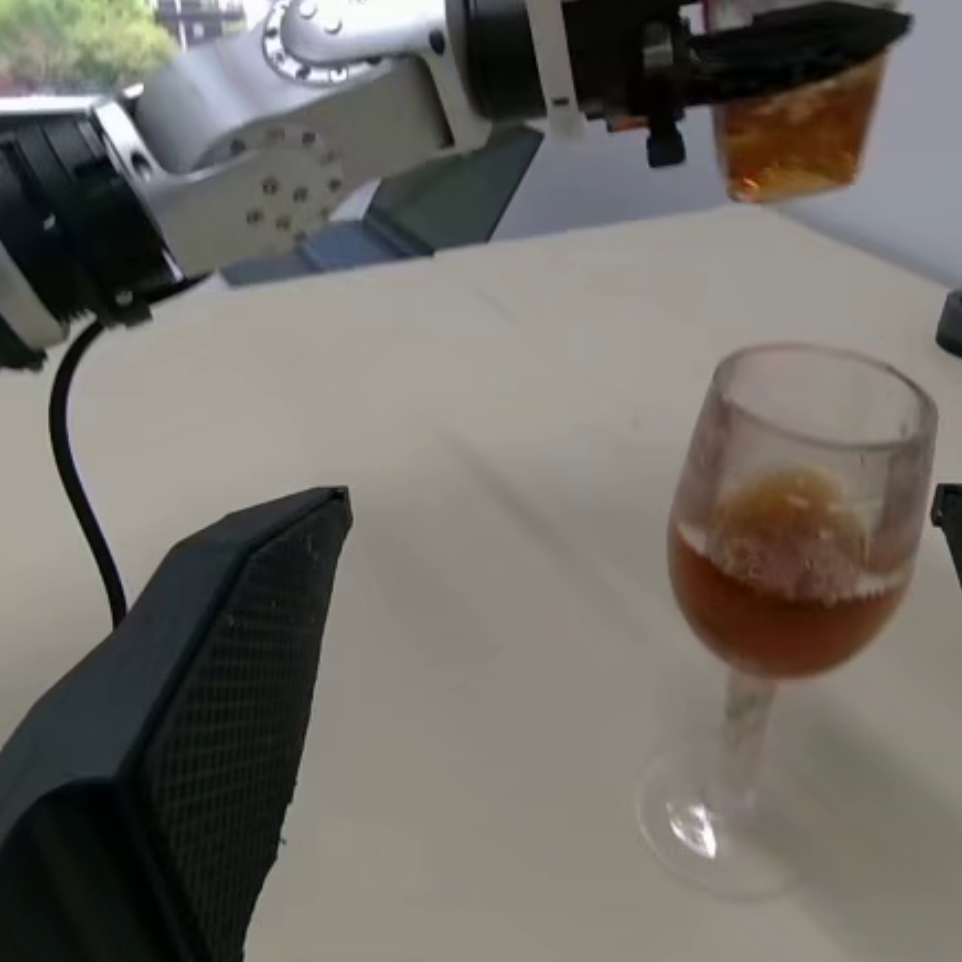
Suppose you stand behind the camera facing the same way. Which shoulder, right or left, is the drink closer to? Right
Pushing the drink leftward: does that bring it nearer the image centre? Yes
